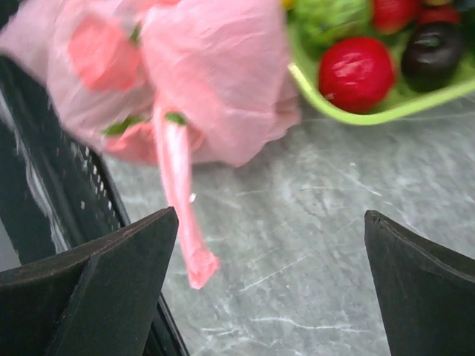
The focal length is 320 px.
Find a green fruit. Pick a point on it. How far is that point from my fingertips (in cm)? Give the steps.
Where the fingertips would meet: pixel (267, 217), depth ≈ 14.9 cm
Green fruit: pixel (332, 20), depth ≈ 29.4 cm
Forward = object depth − fingertip depth = 29.4 − 14.9 = 14.5 cm
Right of the fingertips ≈ 5.4 cm
Down from the fingertips ≈ -16.2 cm
Straight-line distance = √(forward² + right² + down²) = √(14.5² + 5.4² + (-16.2)²) = 22.4 cm
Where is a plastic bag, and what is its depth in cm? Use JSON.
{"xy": [162, 68], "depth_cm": 21.6}
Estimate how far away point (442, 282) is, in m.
0.077
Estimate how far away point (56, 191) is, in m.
0.352
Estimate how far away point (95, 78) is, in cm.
22.1
